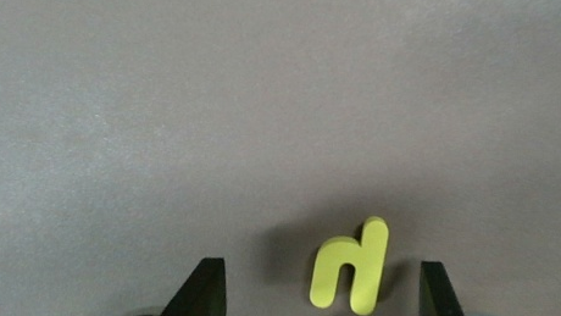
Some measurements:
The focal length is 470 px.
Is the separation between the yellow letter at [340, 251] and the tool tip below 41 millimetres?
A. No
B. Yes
B
